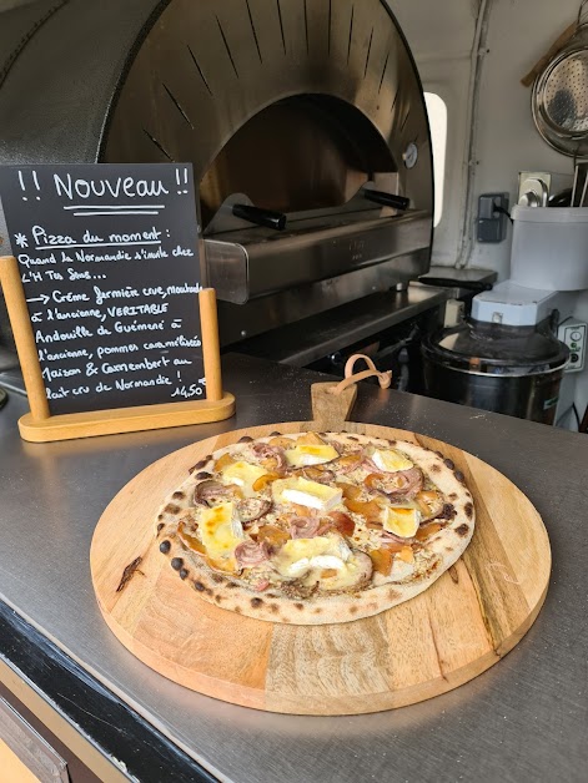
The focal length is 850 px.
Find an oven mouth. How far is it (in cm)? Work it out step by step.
Pixel: (297, 158)
Edge pixels: (200, 183), (385, 141)
Apparent size = √((385 - 200)² + (183 - 141)²) = 190 px
Real size ≈ 38.3 cm
Distance = focal length × real size / apparent size = 850 × 38.3 / 190 = 171.3 cm
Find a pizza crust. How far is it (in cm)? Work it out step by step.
Pixel: (321, 602)
Edge pixels: (176, 570), (473, 528)
Apparent size = √((473 - 176)² + (570 - 528)²) = 300 px
Real size ≈ 29.0 cm
Distance = focal length × real size / apparent size = 850 × 29.0 / 300 = 82.2 cm
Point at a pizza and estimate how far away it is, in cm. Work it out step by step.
Pixel: (316, 526)
Edge pixels: (156, 536), (473, 514)
Apparent size = √((473 - 156)² + (536 - 514)²) = 318 px
Real size ≈ 33.4 cm
Distance = focal length × real size / apparent size = 850 × 33.4 / 318 = 89.3 cm
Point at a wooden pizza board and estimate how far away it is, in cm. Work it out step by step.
Pixel: (341, 650)
Edge pixels: (101, 601), (543, 597)
Apparent size = √((543 - 101)² + (601 - 597)²) = 442 px
Real size ≈ 40.6 cm
Distance = focal length × real size / apparent size = 850 × 40.6 / 442 = 78.1 cm
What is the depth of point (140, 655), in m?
0.77
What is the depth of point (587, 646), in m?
0.78
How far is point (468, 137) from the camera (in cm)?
232.2
